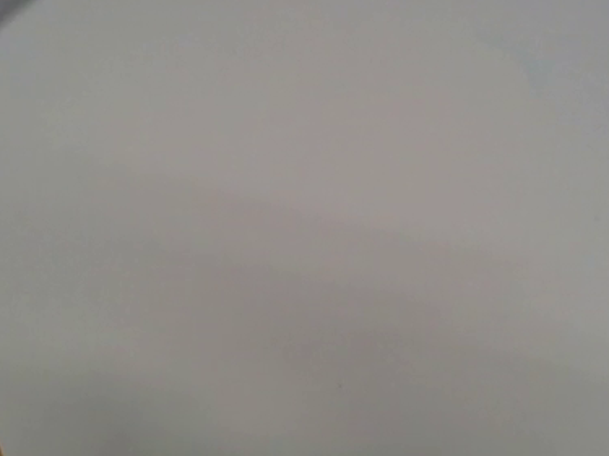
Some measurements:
Between the surface at (504,409) and the surface at (41,396), the distance is 134 millimeters.
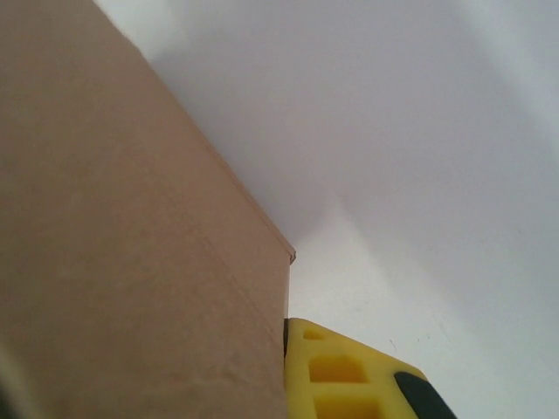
Between the surface at (378,172) and the surface at (471,102), the distance is 72 millimeters.
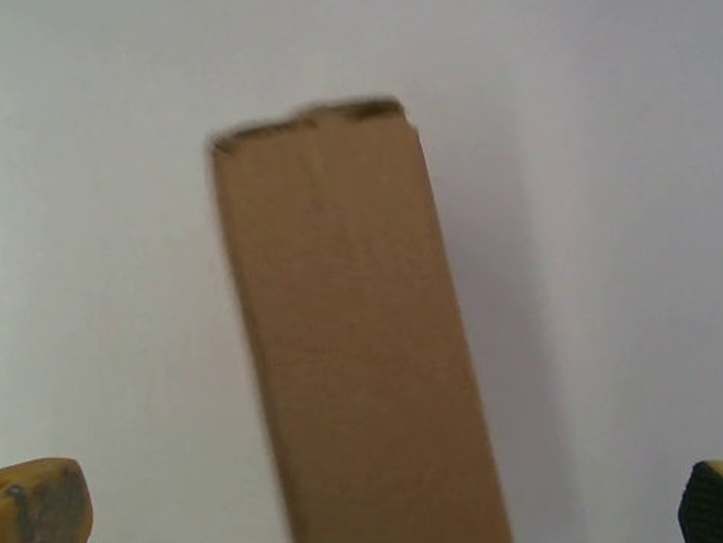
Between the surface at (496,213) and the surface at (537,269), the distance is 28 millimeters.
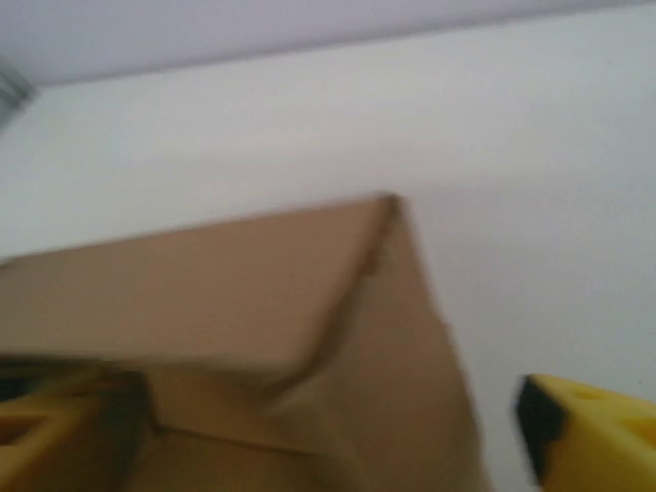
Between the surface at (633,63) and the surface at (490,418), the distance is 275 millimeters.
